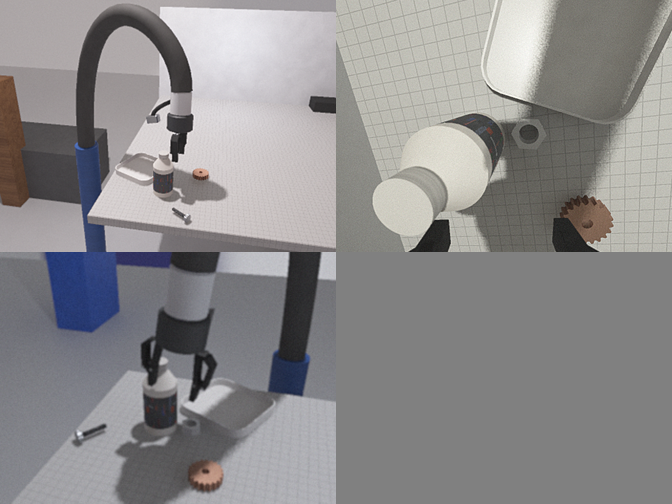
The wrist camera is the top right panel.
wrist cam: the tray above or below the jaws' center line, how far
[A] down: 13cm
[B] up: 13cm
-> [B] up: 13cm
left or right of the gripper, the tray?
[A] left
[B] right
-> [B] right
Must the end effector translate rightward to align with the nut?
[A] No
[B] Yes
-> [B] Yes
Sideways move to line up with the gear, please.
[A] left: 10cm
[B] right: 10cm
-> [B] right: 10cm
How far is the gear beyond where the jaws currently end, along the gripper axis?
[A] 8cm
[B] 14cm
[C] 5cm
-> [A] 8cm
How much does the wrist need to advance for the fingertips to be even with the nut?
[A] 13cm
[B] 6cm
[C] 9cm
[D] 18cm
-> [C] 9cm
